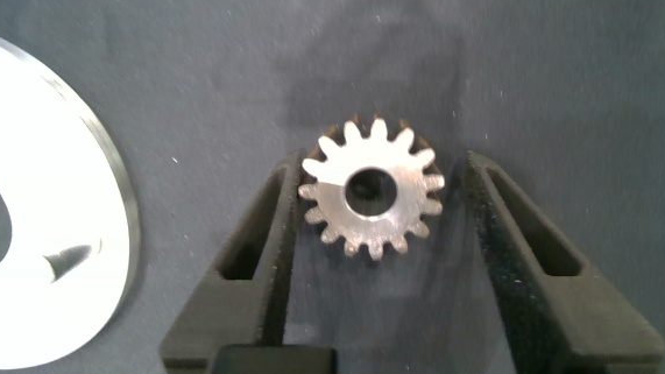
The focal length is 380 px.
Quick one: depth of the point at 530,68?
117 millimeters

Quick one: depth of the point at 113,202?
138 millimeters

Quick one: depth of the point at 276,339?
80 millimeters

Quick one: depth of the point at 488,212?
98 millimeters

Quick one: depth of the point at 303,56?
123 millimeters

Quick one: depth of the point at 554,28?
112 millimeters

